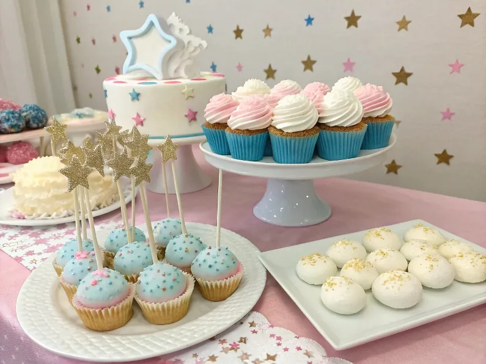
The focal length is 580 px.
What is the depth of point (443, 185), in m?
1.150
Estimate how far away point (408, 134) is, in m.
1.151
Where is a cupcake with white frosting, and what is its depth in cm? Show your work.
Position in the image: (340, 126)
Endpoints: (337, 160), (343, 91)
Apparent span = sqrt((343 - 337)**2 + (160 - 91)**2) = 69 px
True span ~ 9.5 cm
Distance = focal length * true span / apparent span = 580 * 9.5 / 69 = 79.9 cm
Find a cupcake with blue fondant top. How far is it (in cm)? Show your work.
Position in the image: (104, 300)
Endpoints: (97, 330), (111, 269)
Apparent span = sqrt((111 - 97)**2 + (330 - 269)**2) = 63 px
True span ~ 7.1 cm
Distance = focal length * true span / apparent span = 580 * 7.1 / 63 = 65.4 cm
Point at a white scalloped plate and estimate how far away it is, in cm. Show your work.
Position in the image: (137, 332)
Endpoints: (24, 330), (262, 290)
Apparent span = sqrt((262 - 24)**2 + (330 - 290)**2) = 241 px
True span ~ 27.5 cm
Distance = focal length * true span / apparent span = 580 * 27.5 / 241 = 66.2 cm
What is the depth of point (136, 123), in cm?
96.2
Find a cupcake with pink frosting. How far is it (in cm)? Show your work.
Position in the image: (376, 115)
Endpoints: (370, 83), (379, 147)
Apparent span = sqrt((379 - 370)**2 + (147 - 83)**2) = 65 px
True span ~ 9.2 cm
Distance = focal length * true span / apparent span = 580 * 9.2 / 65 = 82.1 cm
